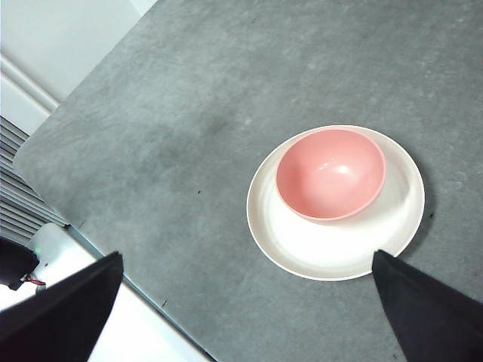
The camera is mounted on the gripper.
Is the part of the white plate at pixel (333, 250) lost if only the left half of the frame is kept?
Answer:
yes
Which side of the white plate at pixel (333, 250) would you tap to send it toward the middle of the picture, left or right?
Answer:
right
